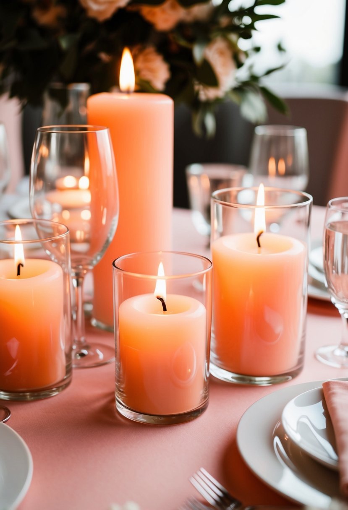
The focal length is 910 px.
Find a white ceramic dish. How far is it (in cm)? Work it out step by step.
Pixel: (312, 427)
Endpoints: (297, 395), (333, 469)
Size in pixels = √((333 - 297)² + (469 - 395)²) = 82 px
True size ≈ 5.8 cm
Depth = focal length · true size / size in pixels = 910 · 5.8 / 82 = 64.4 cm
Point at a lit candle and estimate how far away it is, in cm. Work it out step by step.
Pixel: (136, 178)
Endpoints: (111, 325), (128, 54)
Size in pixels = √((128 - 111)² + (325 - 54)²) = 272 px
True size ≈ 25.2 cm
Depth = focal length · true size / size in pixels = 910 · 25.2 / 272 = 84.3 cm
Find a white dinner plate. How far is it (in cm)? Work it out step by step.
Pixel: (283, 452)
Endpoints: (254, 403), (319, 507)
Size in pixels = √((319 - 254)² + (507 - 403)²) = 123 px
True size ≈ 8.5 cm
Depth = focal length · true size / size in pixels = 910 · 8.5 / 123 = 62.9 cm
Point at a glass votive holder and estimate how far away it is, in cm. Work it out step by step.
Pixel: (259, 284)
Endpoints: (256, 383), (262, 186)
Size in pixels = √((262 - 256)² + (383 - 186)²) = 197 px
True size ≈ 16.6 cm
Depth = focal length · true size / size in pixels = 910 · 16.6 / 197 = 76.7 cm
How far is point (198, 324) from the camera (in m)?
0.690
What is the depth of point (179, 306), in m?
0.706
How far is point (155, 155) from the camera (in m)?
0.835
